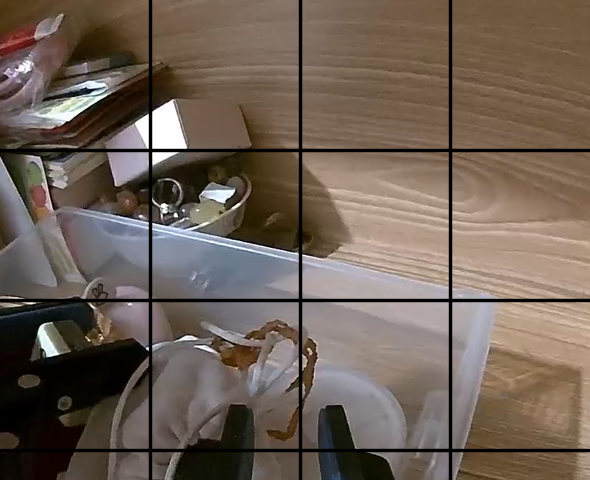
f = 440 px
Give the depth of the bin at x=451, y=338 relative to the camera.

6.6 inches

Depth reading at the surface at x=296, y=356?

5.3 inches

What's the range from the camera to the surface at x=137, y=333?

8.0 inches

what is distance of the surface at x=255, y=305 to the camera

8.5 inches

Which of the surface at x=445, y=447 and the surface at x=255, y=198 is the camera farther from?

The surface at x=255, y=198

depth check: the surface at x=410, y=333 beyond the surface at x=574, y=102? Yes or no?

No

